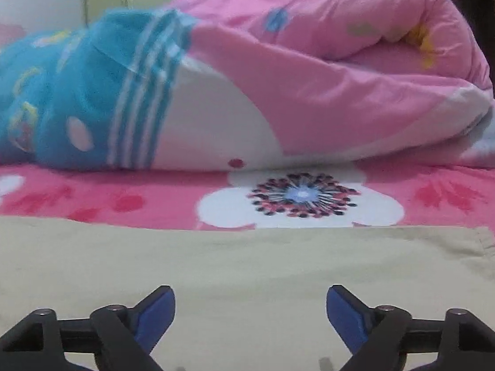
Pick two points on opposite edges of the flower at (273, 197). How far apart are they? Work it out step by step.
True size ≈ 24.4 cm
Opposite edges: (201, 199), (385, 194)
Apparent size = √((385 − 201)² + (199 − 194)²) = 184 px
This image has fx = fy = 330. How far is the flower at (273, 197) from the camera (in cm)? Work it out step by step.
Depth = focal length × true size / apparent size = 330 × 24.4 / 184 = 43.8 cm
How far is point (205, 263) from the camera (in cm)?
28.3
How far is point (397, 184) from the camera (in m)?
0.44
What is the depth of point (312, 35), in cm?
51.9
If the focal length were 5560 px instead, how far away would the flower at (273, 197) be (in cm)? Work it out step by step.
Depth = focal length × true size / apparent size = 5560 × 24.4 / 184 = 737.3 cm
